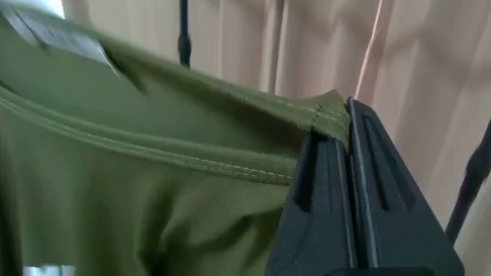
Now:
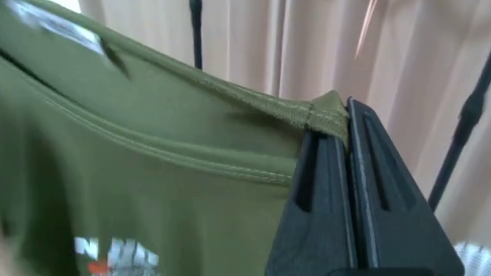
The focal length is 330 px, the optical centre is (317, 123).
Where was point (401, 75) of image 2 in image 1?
[399, 122]
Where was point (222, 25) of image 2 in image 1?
[214, 70]
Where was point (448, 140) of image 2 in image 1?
[450, 191]
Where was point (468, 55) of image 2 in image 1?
[468, 102]
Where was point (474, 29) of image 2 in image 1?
[474, 77]
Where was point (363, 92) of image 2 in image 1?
hidden
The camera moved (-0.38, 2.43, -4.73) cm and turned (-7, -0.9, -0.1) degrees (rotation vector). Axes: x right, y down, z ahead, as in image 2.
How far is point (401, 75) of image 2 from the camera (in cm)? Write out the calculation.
In image 1: (399, 122)
Lens distortion: small
Corrected for the turn = (399, 122) rotated by (7, 0.9, 0.1) degrees = (405, 82)
Shift in y = 82 - 75 = 7 px, too small to triangulate
Depth ≈ 81.7 cm
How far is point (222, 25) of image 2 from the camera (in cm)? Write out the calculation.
In image 1: (214, 70)
Lens distortion: small
Corrected for the turn = (214, 70) rotated by (7, 0.9, 0.1) degrees = (217, 28)
Shift in x = 217 - 222 = -5 px, too small to triangulate
Depth ≈ 104.1 cm
